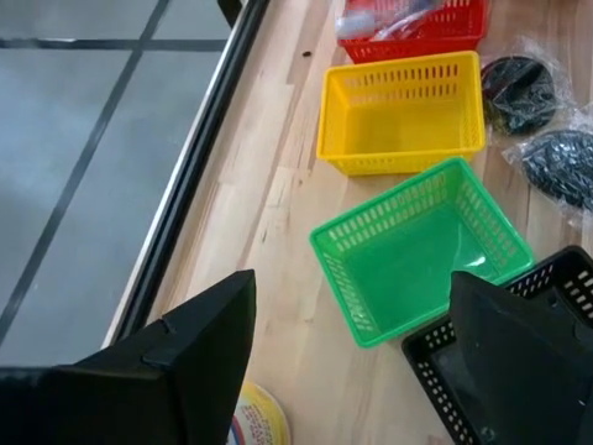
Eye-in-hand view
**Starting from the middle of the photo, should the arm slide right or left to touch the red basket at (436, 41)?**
right

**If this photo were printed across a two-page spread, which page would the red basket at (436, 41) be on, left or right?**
right

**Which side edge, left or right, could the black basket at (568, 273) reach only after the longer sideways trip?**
left

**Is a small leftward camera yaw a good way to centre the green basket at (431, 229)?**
no

